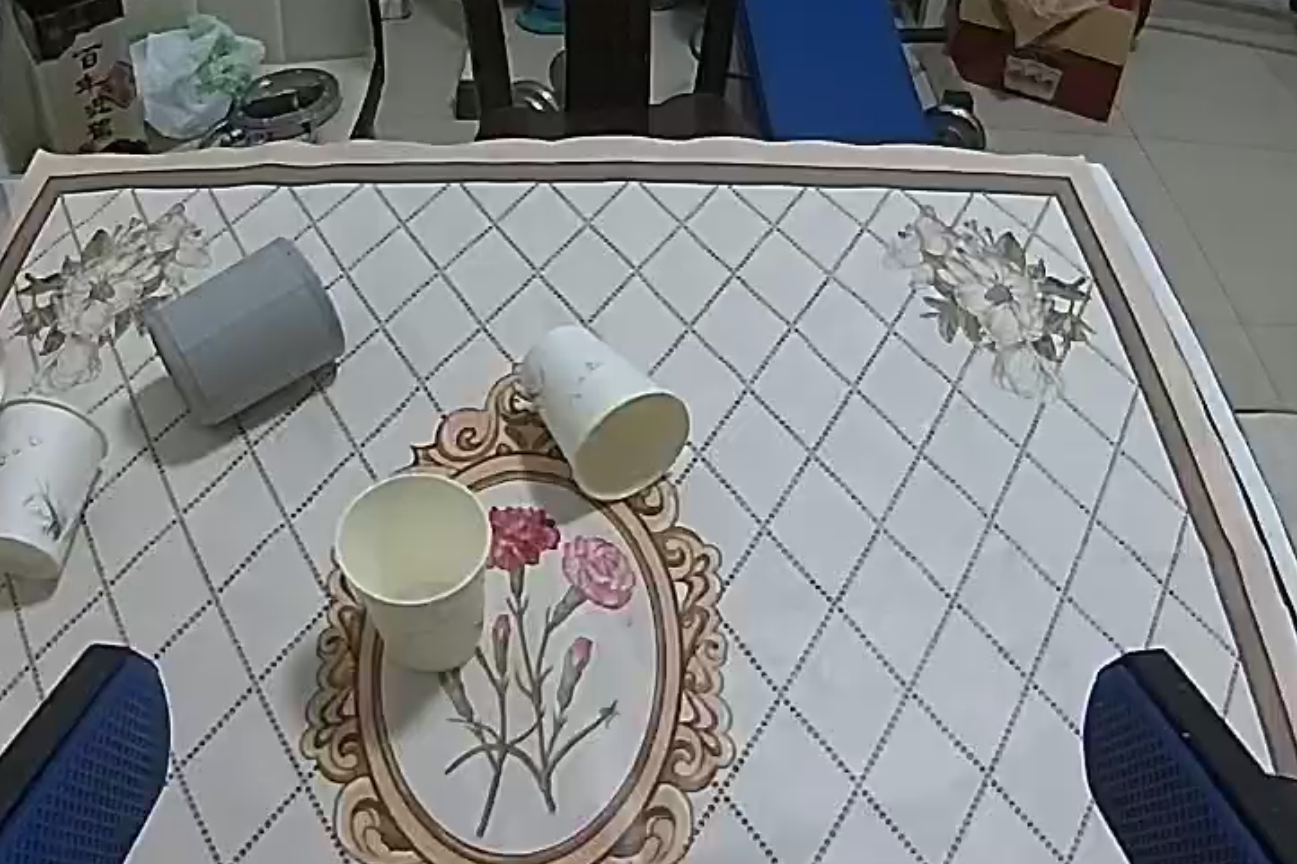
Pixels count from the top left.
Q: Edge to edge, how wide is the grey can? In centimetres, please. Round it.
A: 11
